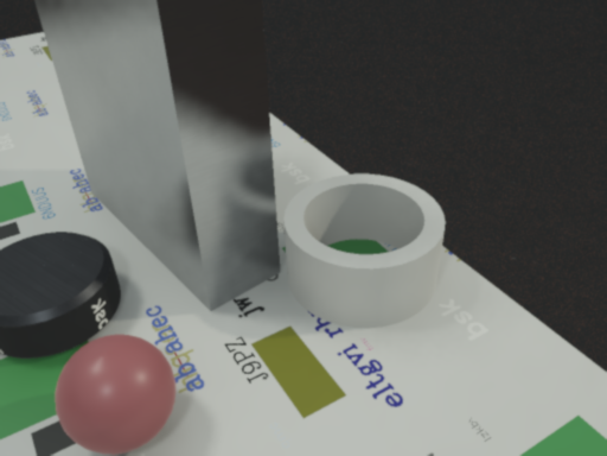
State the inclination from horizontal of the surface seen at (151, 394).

62 degrees

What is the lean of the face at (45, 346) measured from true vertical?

0 degrees

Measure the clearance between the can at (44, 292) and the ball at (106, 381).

4cm

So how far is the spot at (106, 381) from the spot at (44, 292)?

10cm

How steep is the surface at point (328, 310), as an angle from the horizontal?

90 degrees

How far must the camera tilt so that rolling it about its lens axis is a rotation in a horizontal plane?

53 degrees

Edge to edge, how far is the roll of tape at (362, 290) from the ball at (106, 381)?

10cm

